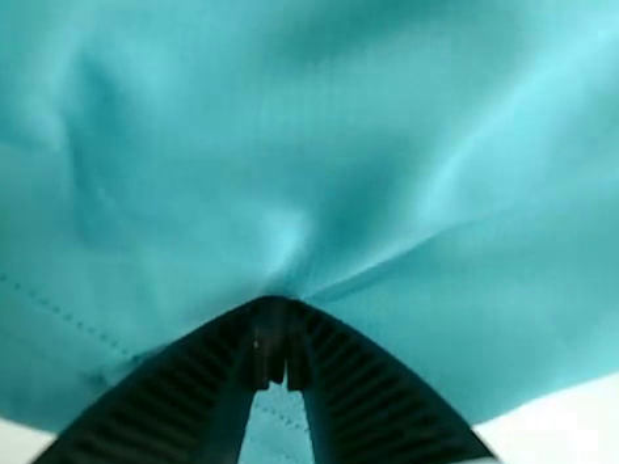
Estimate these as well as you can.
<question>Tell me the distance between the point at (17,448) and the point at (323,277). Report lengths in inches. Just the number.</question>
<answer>2.8</answer>
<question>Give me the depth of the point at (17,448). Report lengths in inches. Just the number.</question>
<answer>4.7</answer>
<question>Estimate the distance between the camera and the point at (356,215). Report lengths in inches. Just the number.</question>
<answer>4.7</answer>
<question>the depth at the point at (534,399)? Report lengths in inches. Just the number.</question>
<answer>6.0</answer>
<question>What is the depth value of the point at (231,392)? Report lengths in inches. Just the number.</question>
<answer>3.9</answer>
